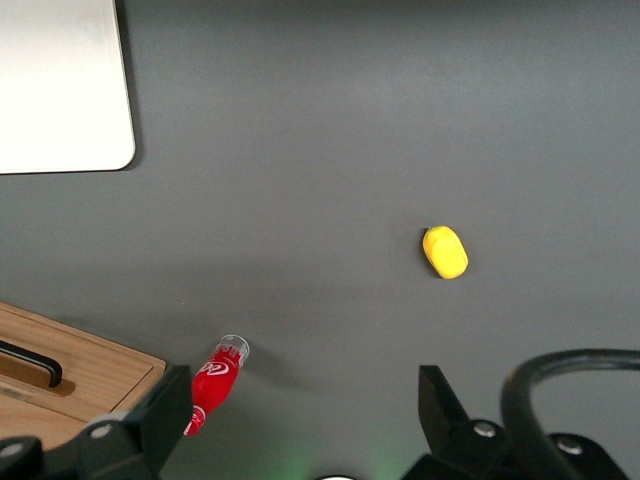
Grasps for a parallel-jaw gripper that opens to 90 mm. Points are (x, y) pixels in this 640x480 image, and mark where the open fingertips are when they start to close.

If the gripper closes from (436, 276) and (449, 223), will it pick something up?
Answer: Yes

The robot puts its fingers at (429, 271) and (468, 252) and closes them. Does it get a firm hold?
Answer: Yes

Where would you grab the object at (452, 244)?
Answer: [[420, 260], [464, 239]]

